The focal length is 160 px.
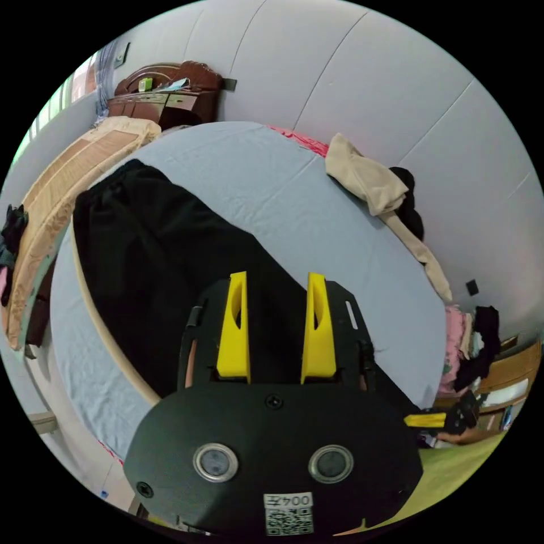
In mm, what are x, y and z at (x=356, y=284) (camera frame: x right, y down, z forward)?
(193, 17, 350)

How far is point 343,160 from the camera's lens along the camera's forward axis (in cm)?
44.7

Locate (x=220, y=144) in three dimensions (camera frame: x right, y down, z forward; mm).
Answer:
(-179, -428, 393)

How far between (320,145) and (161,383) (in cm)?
102.5

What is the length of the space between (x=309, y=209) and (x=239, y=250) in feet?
0.783

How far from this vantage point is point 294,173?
43.7cm

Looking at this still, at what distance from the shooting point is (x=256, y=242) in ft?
0.908

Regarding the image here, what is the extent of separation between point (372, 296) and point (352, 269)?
0.085 metres

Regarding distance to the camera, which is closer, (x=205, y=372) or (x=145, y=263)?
(x=205, y=372)

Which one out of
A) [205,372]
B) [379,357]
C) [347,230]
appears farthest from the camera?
[347,230]

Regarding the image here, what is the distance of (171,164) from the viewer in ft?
0.999

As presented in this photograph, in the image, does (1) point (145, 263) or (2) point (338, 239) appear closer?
(1) point (145, 263)

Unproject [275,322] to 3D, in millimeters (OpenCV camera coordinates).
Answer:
(0, 70, 242)

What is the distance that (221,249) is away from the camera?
0.251 metres

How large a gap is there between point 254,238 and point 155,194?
215mm

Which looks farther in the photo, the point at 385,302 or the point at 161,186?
the point at 385,302

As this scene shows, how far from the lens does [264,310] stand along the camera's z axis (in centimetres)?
24.4

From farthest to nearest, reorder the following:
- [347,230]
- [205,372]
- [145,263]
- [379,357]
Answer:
[347,230] → [379,357] → [145,263] → [205,372]

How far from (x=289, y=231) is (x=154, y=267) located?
271mm

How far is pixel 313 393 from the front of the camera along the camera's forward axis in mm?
48

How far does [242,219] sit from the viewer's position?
0.314 m

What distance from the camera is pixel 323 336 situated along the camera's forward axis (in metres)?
0.076

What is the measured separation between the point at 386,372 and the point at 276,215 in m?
0.463
